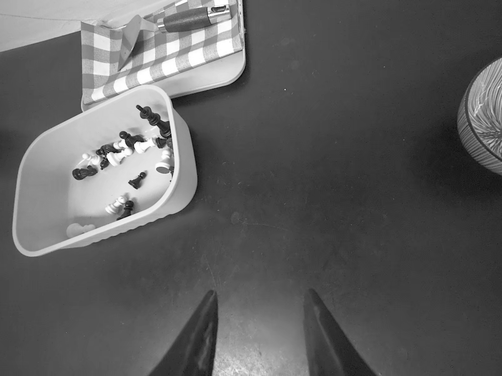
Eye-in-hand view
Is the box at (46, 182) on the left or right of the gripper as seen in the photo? left
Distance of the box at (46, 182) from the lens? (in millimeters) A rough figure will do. 316
